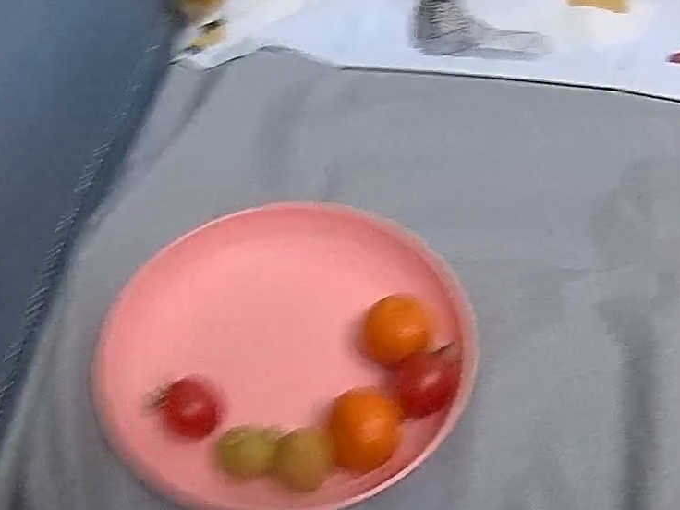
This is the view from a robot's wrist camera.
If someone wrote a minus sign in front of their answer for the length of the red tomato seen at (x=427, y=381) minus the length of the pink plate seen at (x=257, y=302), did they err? no
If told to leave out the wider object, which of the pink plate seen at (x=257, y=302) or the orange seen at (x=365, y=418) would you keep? the orange
